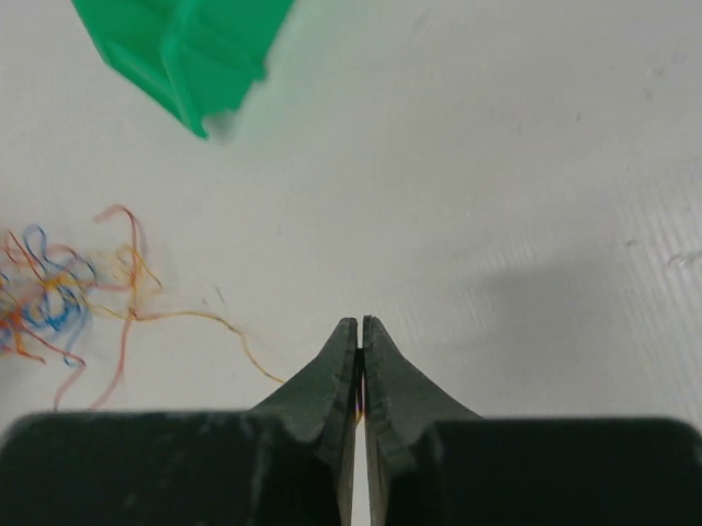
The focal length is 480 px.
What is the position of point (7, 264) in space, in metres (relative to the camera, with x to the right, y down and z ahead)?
(-0.336, 0.002, 0.460)

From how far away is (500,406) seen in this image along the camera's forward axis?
26.4 cm

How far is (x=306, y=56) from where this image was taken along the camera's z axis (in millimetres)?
317

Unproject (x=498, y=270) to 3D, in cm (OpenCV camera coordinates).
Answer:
(8.2, 0.4, 26.3)

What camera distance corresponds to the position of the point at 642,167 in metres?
0.231

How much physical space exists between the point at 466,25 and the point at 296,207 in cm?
15.3

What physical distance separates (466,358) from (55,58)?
446 mm

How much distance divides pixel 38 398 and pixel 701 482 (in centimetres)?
53.1

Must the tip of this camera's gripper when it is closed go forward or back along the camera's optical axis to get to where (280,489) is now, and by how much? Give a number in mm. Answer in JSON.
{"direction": "back", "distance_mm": 107}

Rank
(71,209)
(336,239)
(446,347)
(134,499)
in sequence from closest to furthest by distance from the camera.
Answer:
(134,499) < (446,347) < (336,239) < (71,209)

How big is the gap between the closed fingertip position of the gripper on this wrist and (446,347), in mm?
143

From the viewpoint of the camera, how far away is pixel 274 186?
32.9 centimetres

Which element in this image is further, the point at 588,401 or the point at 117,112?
the point at 117,112

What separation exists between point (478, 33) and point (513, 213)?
0.105 meters

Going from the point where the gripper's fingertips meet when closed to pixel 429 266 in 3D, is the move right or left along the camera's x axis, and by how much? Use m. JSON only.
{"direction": "right", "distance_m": 0.046}

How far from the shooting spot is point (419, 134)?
283 millimetres

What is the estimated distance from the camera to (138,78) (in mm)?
334

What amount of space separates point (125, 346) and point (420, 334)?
25.6 cm

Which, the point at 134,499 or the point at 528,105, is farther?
the point at 528,105

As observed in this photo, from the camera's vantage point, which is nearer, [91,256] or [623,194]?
[623,194]

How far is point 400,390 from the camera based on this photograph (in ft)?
0.277

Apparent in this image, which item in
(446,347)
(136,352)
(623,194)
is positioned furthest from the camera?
(136,352)

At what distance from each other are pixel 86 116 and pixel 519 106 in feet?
1.193

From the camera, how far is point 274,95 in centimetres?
32.8

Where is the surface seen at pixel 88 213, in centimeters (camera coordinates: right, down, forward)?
(-23.0, -4.4, 41.1)

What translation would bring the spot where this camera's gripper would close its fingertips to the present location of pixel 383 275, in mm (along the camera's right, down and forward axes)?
(19, -10, 144)

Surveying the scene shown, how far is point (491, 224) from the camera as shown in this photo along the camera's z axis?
26.5 centimetres
